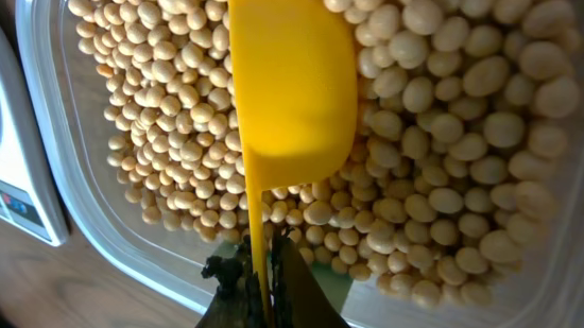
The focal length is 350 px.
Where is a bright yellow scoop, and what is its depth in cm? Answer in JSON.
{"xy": [293, 52], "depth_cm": 8.2}
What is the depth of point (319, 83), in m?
0.08
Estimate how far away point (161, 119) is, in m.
0.12
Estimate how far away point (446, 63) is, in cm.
7.3
